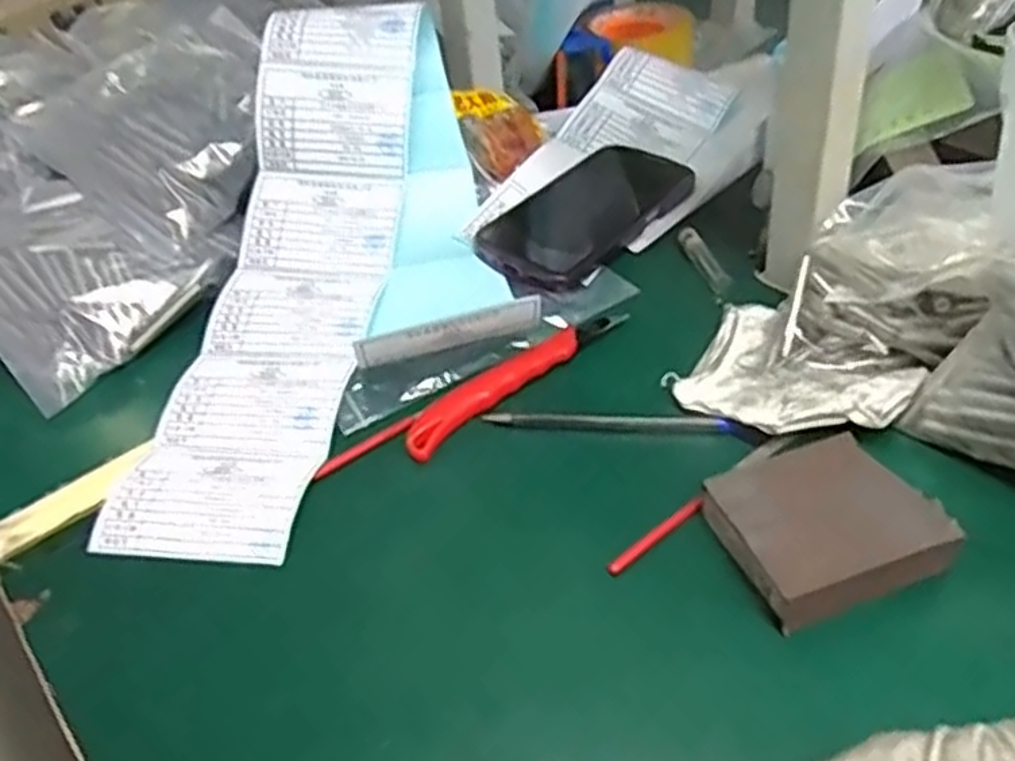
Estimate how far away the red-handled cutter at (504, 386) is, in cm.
48.4
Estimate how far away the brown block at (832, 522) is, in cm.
37.5
